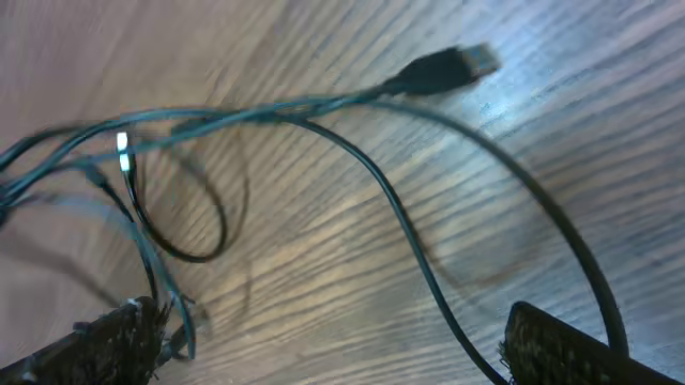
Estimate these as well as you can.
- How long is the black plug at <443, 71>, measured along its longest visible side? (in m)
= 0.051
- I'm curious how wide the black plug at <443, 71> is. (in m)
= 0.019
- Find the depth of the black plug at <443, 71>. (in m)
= 0.163
